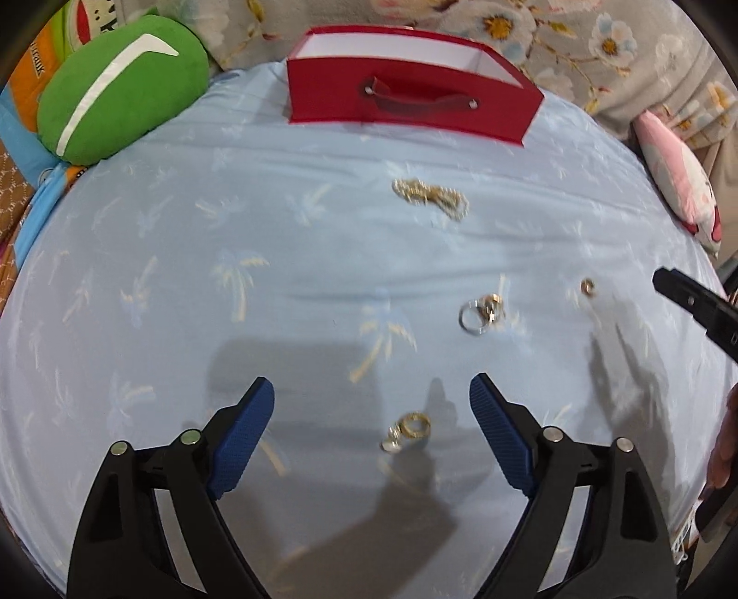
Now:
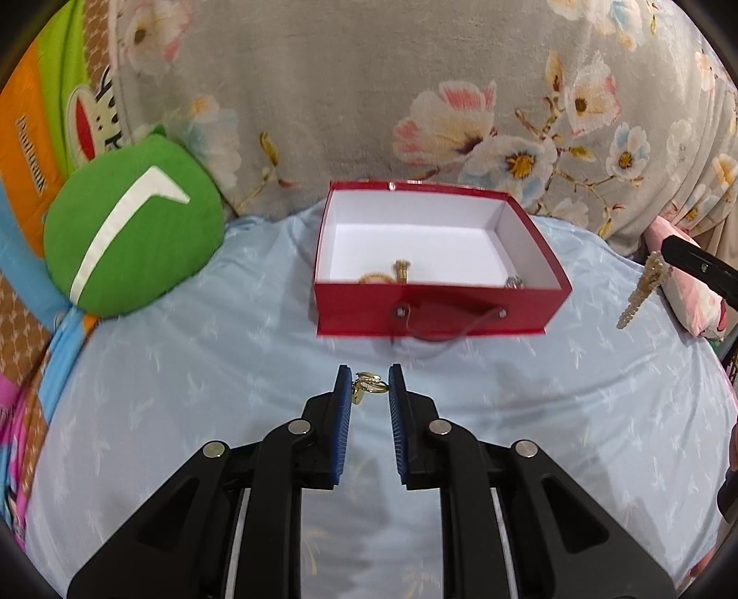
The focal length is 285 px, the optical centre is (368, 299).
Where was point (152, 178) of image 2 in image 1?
[144, 41]
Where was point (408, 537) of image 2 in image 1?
[371, 268]
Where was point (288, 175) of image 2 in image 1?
[272, 28]
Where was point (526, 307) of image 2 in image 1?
[496, 105]
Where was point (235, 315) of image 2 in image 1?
[212, 123]
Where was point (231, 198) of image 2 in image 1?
[217, 55]
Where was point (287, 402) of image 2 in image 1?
[249, 159]
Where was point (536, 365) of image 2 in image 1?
[515, 161]
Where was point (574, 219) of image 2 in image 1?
[558, 91]
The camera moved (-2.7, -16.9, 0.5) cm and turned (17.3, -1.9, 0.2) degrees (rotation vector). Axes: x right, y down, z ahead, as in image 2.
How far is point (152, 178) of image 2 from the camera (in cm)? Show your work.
Same point in image 1: (144, 41)
Lens distortion: too large to triangulate
Estimated depth ≈ 33.8 cm
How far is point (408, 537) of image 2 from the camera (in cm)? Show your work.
Same point in image 1: (371, 268)
Lens distortion: too large to triangulate
Estimated depth ≈ 17.8 cm
